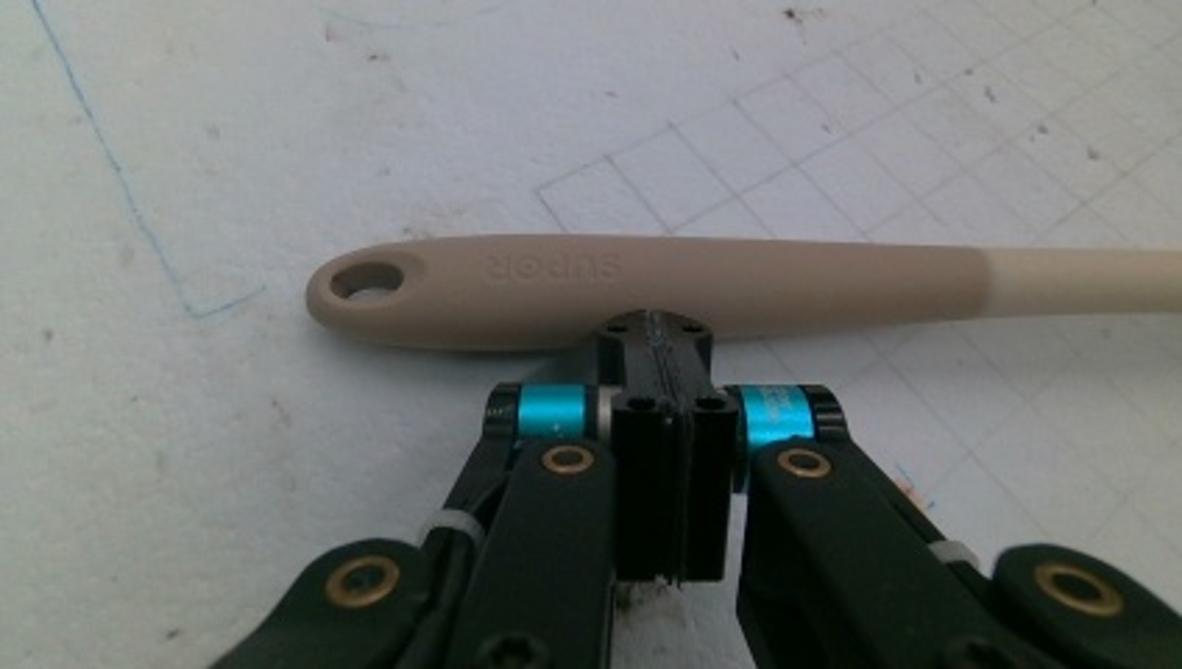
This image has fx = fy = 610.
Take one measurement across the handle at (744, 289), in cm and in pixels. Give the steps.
True span ≈ 1.6 cm
Edges: (744, 241), (744, 335)
Span in the image = 335 − 241 = 94 px
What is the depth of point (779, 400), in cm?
8.1
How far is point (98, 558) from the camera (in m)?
0.091
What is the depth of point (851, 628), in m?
0.050
